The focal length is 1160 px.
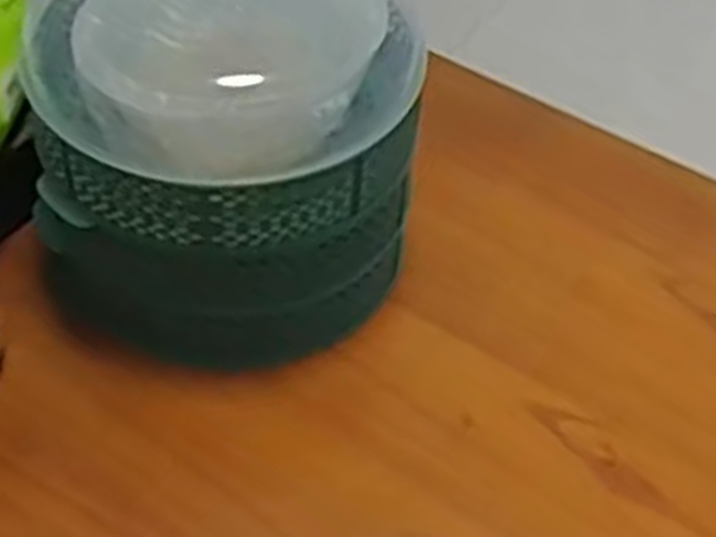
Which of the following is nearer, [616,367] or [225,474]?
[225,474]

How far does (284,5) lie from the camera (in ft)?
2.251

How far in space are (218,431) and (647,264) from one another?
32.3 centimetres

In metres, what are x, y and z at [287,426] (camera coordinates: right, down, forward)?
(-0.042, 0.094, 0.680)

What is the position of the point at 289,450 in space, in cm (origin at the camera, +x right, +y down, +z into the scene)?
(-4.0, 10.6, 66.8)

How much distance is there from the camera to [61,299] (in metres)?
0.707

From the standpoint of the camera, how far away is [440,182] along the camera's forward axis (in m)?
0.812

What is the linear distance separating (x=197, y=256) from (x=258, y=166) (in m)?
0.062

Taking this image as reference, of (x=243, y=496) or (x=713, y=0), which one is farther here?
(x=713, y=0)

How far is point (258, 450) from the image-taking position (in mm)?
671

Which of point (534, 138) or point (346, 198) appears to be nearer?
point (346, 198)

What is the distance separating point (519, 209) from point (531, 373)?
0.483ft

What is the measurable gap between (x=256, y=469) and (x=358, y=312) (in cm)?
12.8

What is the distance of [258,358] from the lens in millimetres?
711

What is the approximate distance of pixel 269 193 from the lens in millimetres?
615

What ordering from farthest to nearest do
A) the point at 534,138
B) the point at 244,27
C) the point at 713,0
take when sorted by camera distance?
the point at 713,0 → the point at 534,138 → the point at 244,27

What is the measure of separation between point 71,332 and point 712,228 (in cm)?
45.3

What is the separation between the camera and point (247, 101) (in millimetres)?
609

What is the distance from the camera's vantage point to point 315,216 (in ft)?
2.108

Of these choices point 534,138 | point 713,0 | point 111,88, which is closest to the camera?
point 111,88

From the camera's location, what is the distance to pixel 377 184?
2.178 feet

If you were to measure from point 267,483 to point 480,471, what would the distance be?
0.404ft

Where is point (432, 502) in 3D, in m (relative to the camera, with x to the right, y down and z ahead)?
(0.042, 0.132, 0.647)
